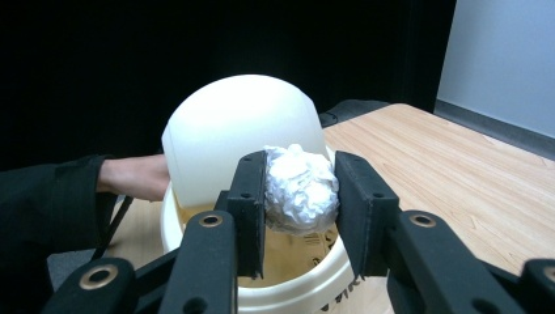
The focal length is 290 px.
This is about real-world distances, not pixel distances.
The distance separating point (183, 41) and point (122, 83) is roughly 10.6 inches.
The camera's distance to point (297, 169) comes out to 3.7 inches.
distance from point (384, 117) to point (284, 219) is roughly 21.2 inches
